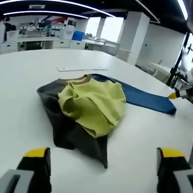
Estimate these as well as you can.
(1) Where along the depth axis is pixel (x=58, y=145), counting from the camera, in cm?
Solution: Around 17.5 centimeters
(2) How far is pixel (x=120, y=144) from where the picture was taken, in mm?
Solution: Around 210 millimeters
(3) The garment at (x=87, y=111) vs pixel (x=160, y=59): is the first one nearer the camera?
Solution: Yes
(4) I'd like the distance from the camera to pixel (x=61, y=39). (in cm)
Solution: Around 214.6 centimeters
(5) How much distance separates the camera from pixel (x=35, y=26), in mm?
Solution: Around 4215 millimeters
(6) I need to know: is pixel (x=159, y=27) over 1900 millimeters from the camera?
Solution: Yes
